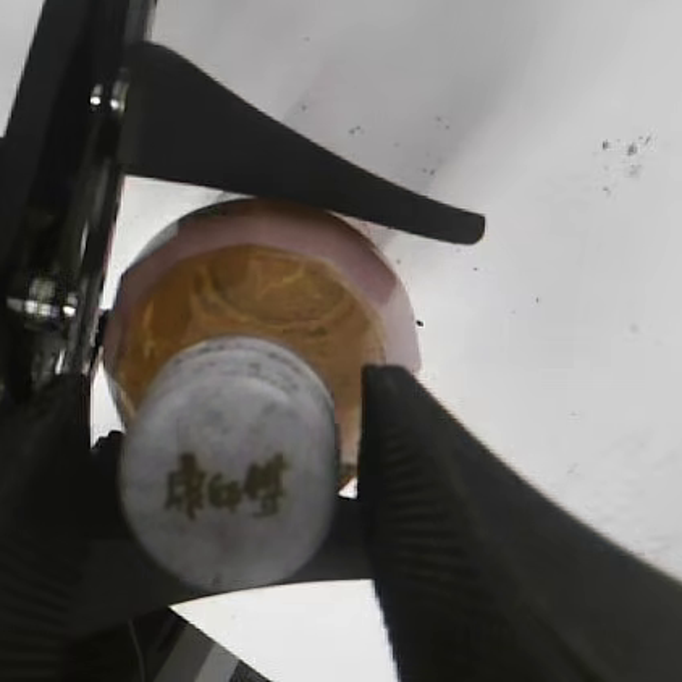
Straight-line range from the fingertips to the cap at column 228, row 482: 24mm.
